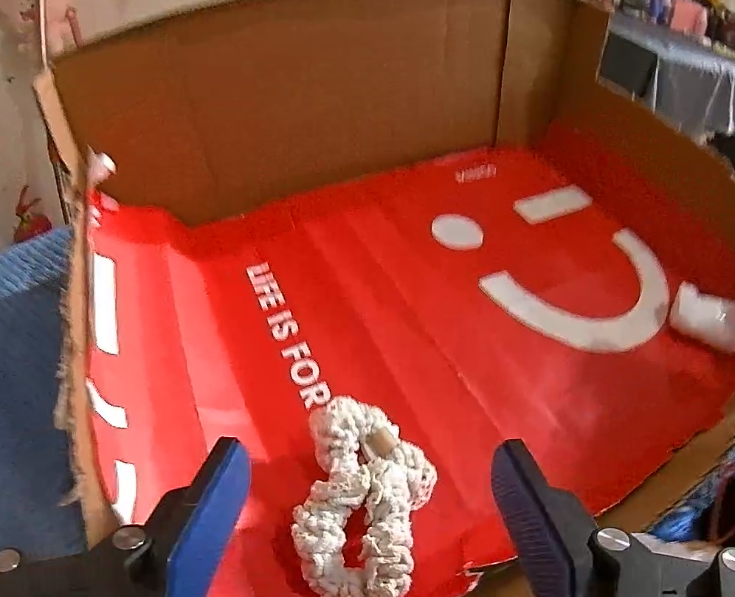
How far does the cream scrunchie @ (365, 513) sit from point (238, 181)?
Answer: around 20.6 cm
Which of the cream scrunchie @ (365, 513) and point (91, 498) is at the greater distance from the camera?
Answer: the cream scrunchie @ (365, 513)
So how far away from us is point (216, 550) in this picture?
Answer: around 8.5 cm
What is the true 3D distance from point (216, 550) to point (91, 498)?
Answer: around 4.7 cm
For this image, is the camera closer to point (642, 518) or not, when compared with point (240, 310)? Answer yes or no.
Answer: yes
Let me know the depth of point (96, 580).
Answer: around 5.7 cm
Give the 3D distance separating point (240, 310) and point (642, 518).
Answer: around 20.3 cm
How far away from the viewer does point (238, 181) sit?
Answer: around 26.7 cm
